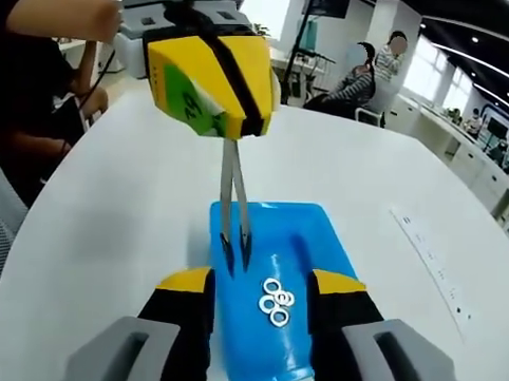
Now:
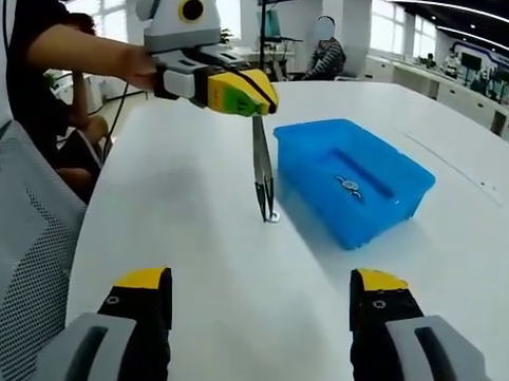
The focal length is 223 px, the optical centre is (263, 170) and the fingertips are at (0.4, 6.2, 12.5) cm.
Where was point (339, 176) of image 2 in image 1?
[275, 282]
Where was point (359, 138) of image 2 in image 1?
[322, 231]
